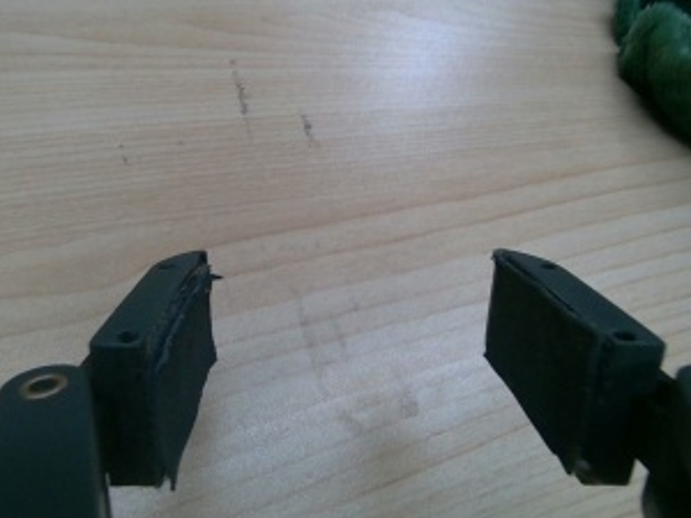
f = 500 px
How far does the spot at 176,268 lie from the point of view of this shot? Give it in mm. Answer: About 90 mm.
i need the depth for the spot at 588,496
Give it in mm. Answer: About 133 mm.
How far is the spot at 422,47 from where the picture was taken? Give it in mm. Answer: About 217 mm.
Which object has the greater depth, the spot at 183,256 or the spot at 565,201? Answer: The spot at 565,201.
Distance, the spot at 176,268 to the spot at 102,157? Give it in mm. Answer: About 87 mm.
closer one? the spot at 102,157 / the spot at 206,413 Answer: The spot at 206,413.
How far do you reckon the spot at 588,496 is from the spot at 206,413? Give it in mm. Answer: About 100 mm.
